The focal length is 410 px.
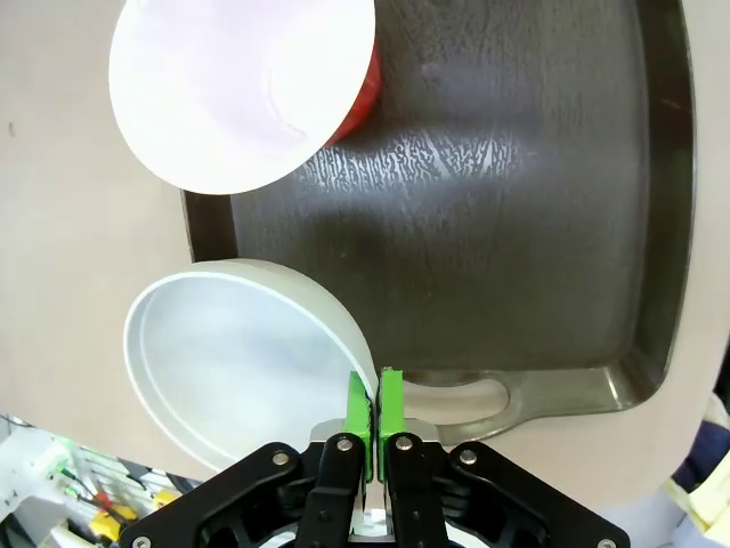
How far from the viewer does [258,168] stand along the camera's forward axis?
0.405ft

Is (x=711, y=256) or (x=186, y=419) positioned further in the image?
(x=711, y=256)

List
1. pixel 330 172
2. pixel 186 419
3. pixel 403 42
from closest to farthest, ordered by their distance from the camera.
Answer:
pixel 186 419 < pixel 403 42 < pixel 330 172

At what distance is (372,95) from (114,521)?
2.806 feet

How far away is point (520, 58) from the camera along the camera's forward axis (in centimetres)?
18.4

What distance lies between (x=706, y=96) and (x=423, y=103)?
0.577 ft

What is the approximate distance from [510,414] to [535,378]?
0.029m

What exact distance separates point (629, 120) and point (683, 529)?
6.229ft

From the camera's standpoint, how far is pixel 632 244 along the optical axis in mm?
205

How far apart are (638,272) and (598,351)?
5.5 cm

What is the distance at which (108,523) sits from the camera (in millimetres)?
595

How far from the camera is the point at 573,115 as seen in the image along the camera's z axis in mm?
189

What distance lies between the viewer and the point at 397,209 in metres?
0.223

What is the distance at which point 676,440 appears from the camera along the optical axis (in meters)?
0.244

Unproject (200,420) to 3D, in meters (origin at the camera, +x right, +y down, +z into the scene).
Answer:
(-0.079, 0.063, 0.173)

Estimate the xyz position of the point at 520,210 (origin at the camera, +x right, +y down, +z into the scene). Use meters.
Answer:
(0.081, -0.039, 0.211)

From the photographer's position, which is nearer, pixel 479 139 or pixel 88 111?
pixel 479 139

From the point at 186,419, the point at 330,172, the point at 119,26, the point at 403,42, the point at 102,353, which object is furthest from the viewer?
the point at 102,353

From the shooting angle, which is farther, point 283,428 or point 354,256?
point 354,256

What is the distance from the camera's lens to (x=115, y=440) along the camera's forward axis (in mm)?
354

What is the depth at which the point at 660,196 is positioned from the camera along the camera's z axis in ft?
0.614

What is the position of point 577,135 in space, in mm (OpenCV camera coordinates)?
(110, -78, 192)

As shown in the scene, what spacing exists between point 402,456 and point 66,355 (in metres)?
0.386
